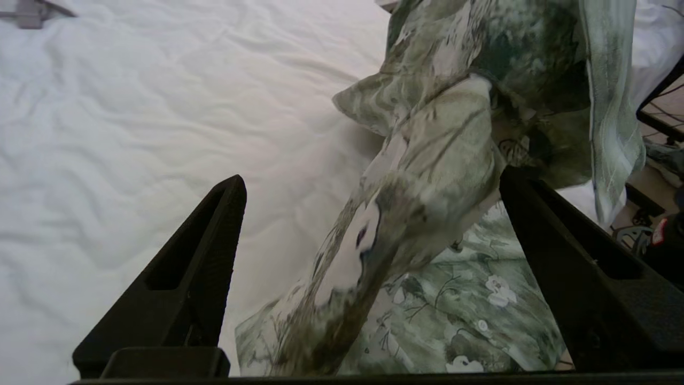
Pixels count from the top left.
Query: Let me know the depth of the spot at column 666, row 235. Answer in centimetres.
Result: The spot at column 666, row 235 sits about 47.7 cm away.
